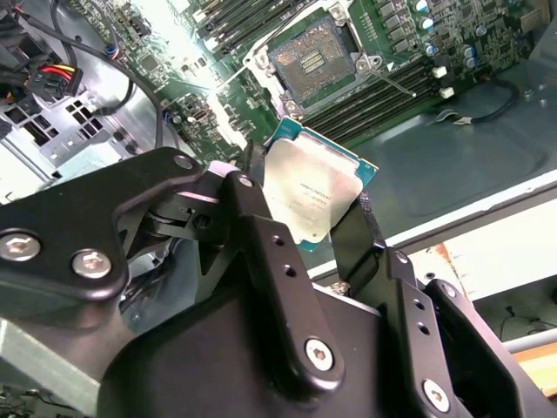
Tell me if the chip at (314, 60) is wider than 44 millimeters. Yes
